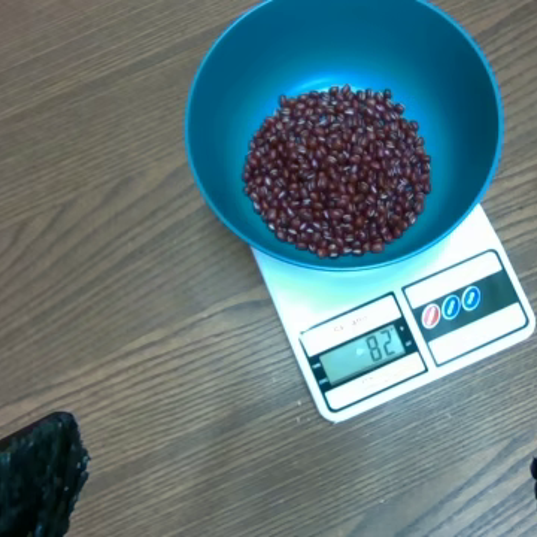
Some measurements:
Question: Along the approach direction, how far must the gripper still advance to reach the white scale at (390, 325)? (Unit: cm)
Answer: Approximately 19.5 centimeters.

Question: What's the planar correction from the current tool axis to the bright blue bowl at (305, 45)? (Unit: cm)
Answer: It's 1.0 centimeters left and 6.5 centimeters up in the gripper's frame.

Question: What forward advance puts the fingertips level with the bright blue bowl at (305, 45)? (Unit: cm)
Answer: 26.3 centimeters or so.

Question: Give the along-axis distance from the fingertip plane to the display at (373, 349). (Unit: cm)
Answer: Roughly 18.6 centimeters.

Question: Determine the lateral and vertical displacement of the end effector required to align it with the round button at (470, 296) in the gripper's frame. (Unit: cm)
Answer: To line the gripper up with the round button at (470, 296) in its own frame, it should move 9.8 centimeters right and 8.2 centimeters down.

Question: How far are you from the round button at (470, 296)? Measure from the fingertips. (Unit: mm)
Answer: 242 millimeters away.

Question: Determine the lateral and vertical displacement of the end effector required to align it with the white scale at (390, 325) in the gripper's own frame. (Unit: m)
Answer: The sideways and vertical offset from the gripper's axis to the white scale at (390, 325) is 0.045 meters right and 0.098 meters down.

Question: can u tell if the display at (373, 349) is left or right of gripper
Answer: For the display at (373, 349), it's right.

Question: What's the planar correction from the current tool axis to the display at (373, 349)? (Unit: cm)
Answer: The in-plane displacement from the gripper axis to the display at (373, 349) amounts to 3.4 centimeters right and 11.1 centimeters down.

